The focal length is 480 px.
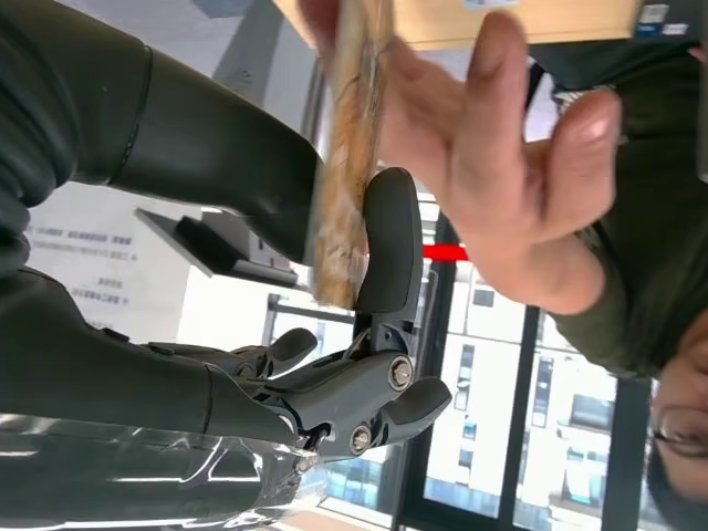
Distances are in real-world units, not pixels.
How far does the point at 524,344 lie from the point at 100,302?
275.4 centimetres

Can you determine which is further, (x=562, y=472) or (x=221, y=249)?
(x=562, y=472)

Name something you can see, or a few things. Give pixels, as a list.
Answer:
- ID card (344, 155)

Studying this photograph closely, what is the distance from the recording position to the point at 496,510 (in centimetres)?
298.9

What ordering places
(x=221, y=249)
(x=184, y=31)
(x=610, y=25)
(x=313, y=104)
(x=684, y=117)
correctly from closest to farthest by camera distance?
(x=610, y=25), (x=684, y=117), (x=221, y=249), (x=313, y=104), (x=184, y=31)

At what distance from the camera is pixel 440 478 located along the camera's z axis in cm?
317.1

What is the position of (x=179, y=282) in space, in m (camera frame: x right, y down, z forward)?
(-1.031, 0.102, 2.832)

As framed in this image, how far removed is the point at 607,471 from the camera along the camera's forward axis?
2734 mm

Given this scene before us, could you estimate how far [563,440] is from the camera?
2.92 metres

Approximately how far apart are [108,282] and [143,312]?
335 mm

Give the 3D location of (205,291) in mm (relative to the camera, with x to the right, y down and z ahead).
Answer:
(-932, 164, 3001)

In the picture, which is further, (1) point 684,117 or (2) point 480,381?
(2) point 480,381

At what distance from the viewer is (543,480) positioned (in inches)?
114.41

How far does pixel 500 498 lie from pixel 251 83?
2896 millimetres

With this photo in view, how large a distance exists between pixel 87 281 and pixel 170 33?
1.75 metres

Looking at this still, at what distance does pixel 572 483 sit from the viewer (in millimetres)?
2837

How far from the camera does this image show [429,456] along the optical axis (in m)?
3.23

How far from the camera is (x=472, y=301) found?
131.71 inches
